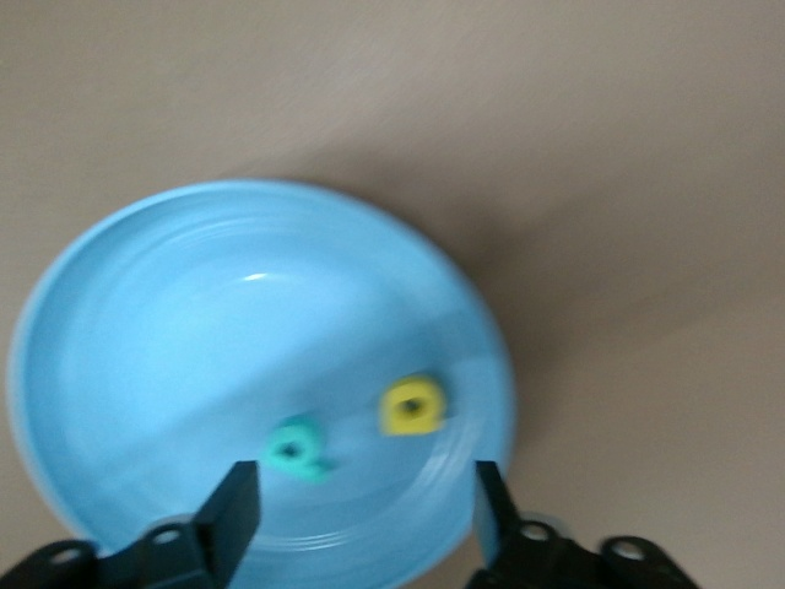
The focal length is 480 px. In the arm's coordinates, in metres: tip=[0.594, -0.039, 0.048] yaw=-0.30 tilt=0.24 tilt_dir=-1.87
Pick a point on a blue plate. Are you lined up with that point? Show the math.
Blue plate: pixel (222, 315)
Where the gripper would land: (372, 405)
Offset right in the picture ~ -0.061 m
Offset up in the picture ~ 0.043 m
Picture right, in the arm's axes = (cos(yaw), sin(yaw)) = (cos(-0.30), sin(-0.30)) = (0.955, -0.296)
Picture up, in the arm's axes = (-sin(yaw), cos(yaw)) = (0.296, 0.955)
Move = offset right * picture right + offset up * picture up = -0.061 * (0.955, -0.296) + 0.043 * (0.296, 0.955) = (-0.046, 0.059) m
Goal = tip + move = (0.594, -0.039) + (-0.046, 0.059) = (0.548, 0.020) m
Length of the move = sqrt((-0.046)**2 + 0.059**2) = 0.075 m
Lined up (within 0.02 m)? 0.075 >= 0.02, so no
